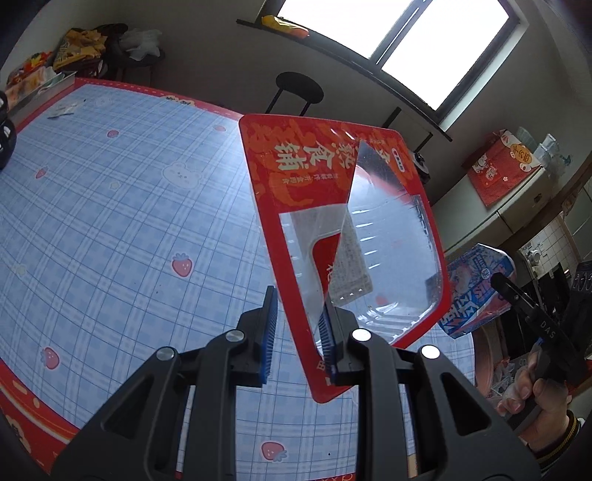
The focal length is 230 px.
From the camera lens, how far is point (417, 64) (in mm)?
1005

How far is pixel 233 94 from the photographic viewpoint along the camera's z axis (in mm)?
1060

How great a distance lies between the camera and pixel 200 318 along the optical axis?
216 mm

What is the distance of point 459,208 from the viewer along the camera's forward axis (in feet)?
4.610

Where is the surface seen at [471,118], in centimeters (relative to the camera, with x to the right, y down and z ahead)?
(128.1, -86.7, 111.9)

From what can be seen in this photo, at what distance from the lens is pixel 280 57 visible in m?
0.904

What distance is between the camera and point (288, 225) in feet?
0.315

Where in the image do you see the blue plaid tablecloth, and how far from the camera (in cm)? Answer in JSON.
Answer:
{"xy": [111, 222], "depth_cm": 21.8}

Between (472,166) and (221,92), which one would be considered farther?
(472,166)

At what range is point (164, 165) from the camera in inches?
12.00

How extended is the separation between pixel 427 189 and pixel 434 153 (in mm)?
375

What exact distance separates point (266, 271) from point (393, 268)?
18.9cm

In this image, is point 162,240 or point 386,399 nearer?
point 386,399

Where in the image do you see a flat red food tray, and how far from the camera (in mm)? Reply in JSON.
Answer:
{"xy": [333, 207], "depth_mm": 109}

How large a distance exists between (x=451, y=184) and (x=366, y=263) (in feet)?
6.745

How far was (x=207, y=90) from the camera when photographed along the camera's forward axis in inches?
39.84

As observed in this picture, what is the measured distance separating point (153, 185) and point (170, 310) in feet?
0.598

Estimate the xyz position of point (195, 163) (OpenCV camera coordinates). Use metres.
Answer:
(-0.166, -0.121, 0.335)

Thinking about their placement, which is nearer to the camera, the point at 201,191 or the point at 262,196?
the point at 262,196
